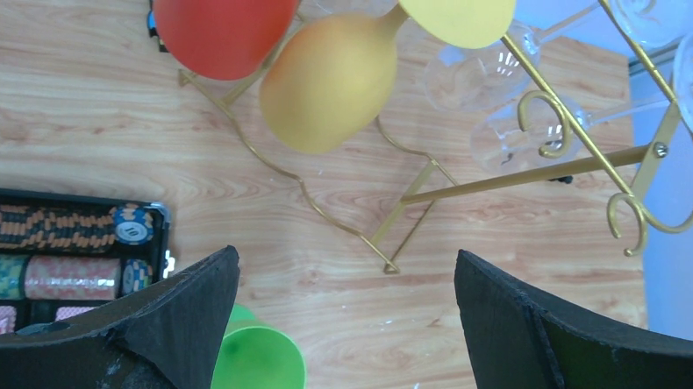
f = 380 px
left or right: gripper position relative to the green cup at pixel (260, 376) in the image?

Right

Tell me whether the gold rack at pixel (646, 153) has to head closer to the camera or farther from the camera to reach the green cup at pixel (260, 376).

Farther

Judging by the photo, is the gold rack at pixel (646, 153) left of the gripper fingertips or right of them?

Right

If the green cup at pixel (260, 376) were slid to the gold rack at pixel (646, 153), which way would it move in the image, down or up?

Up

